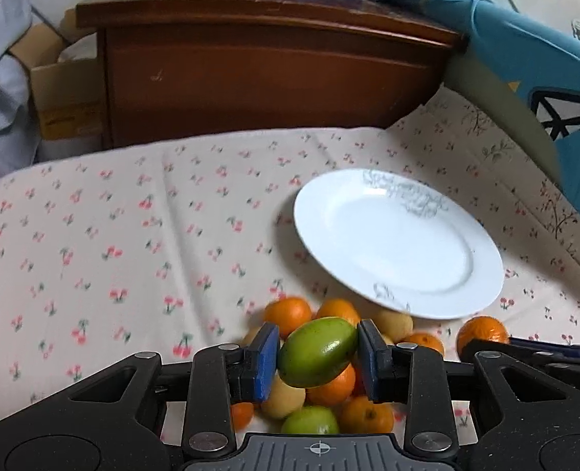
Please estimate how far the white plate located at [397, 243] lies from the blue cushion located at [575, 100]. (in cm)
roughly 24.5 cm
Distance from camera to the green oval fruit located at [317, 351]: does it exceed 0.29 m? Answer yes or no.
no
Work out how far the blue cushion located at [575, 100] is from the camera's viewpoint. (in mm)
roughly 290 mm
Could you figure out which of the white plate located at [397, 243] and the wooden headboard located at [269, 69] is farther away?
the wooden headboard
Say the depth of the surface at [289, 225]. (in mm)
roughly 344 mm
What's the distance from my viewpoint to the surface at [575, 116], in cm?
roughly 29.3 cm
